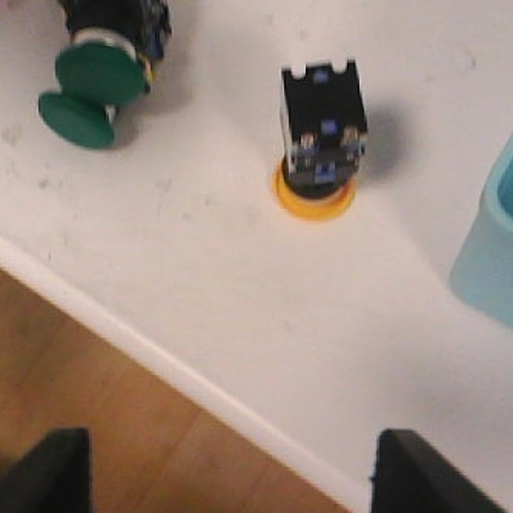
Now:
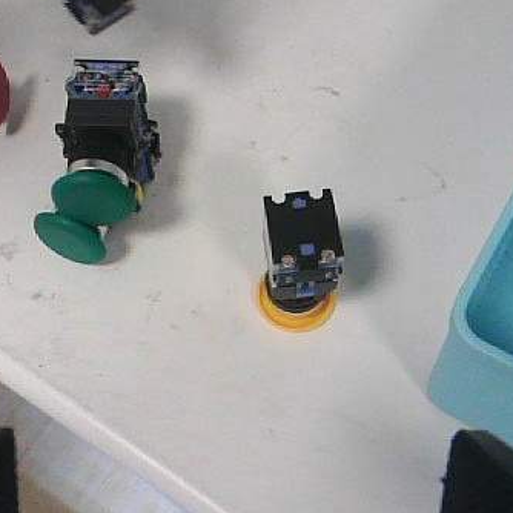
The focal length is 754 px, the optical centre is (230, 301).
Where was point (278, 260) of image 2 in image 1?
[297, 140]
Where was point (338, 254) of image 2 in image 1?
[361, 132]
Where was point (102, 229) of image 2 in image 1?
[109, 111]
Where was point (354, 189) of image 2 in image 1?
[378, 68]
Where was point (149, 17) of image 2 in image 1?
out of view
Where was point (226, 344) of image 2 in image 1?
[240, 234]
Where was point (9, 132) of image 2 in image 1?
[9, 6]
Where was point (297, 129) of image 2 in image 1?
[317, 4]
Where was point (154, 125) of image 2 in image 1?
out of view
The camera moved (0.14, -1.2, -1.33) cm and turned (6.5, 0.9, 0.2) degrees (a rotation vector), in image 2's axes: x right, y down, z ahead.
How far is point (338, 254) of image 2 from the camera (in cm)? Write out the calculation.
Same point in image 1: (361, 132)
Lens distortion: small
With the camera's turn undone = (361, 132) rotated by (-6.5, -0.9, -0.2) degrees = (346, 220)
Parallax in y = 220 − 254 = -34 px
Pixels from centre = 220 − 301 = -81 px
Depth = (focal length × move down − pixels from centre × move ahead) / parallax = (754 × (-1.2) − (-81) × (-1.33)) / (-34) = (-904.8 − 107.73) / (-34) = -1012.53 / (-34) = 29.8 cm
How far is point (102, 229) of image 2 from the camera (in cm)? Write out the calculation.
Same point in image 1: (109, 111)
Lens distortion: small
With the camera's turn undone = (109, 111) rotated by (-6.5, -0.9, -0.2) degrees = (99, 200)
Parallax in y = 200 − 229 = -29 px
Pixels from centre = 200 − 301 = -101 px
Depth = (focal length × move down − pixels from centre × move ahead) / parallax = (754 × (-1.2) − (-101) × (-1.33)) / (-29) = (-904.8 − 134.33) / (-29) = -1039.13 / (-29) = 35.8 cm
